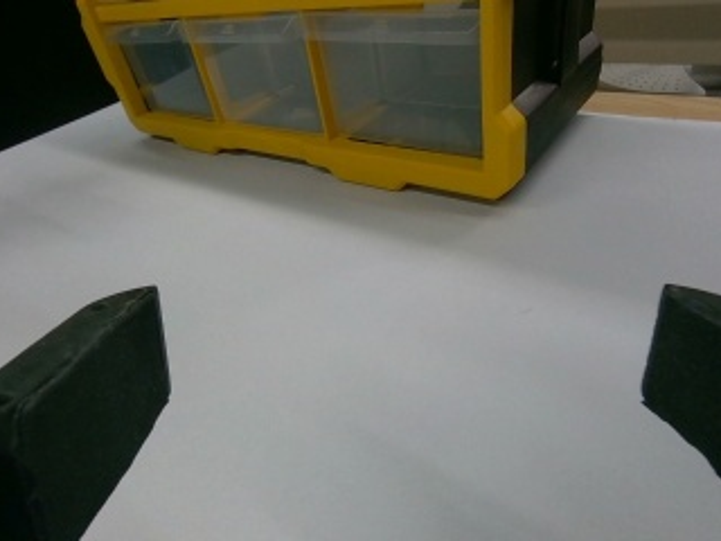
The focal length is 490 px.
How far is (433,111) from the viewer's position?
281mm

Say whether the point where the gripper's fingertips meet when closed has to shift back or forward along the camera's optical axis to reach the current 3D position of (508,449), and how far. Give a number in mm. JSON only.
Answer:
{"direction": "forward", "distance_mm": 52}

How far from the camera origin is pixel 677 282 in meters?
0.210

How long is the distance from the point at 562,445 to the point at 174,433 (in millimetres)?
145

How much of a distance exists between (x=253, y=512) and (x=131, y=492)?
50 mm

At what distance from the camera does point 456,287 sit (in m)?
0.233

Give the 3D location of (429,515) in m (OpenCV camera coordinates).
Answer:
(0.021, 0.076, 0.152)

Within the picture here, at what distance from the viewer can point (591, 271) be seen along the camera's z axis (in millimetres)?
224

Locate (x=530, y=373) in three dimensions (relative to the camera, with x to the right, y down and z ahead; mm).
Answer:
(65, 39, 187)

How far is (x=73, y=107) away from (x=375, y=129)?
0.824 m

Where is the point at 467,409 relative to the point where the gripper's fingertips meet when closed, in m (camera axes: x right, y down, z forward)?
(0.031, 0.044, 0.067)

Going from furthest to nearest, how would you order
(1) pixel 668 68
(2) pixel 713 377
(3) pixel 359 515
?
(1) pixel 668 68 > (3) pixel 359 515 > (2) pixel 713 377

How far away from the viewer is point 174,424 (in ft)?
0.651

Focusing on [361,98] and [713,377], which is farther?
[361,98]

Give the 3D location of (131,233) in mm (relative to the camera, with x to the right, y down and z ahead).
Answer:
(-157, -26, 335)

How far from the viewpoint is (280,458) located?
0.178 meters

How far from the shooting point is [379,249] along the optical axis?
27.0 cm

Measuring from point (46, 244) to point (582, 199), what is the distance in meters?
0.353

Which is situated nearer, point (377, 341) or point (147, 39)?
point (377, 341)

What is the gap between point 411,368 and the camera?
200mm

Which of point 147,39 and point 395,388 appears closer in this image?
point 395,388

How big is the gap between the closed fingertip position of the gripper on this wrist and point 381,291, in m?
0.129

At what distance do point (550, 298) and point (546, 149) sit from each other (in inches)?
5.75

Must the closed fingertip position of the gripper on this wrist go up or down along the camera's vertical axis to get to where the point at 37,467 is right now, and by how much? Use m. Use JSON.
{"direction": "down", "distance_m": 0.017}

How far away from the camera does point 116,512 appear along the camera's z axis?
172 mm

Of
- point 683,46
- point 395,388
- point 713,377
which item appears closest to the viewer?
point 713,377

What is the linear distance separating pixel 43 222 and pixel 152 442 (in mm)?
266
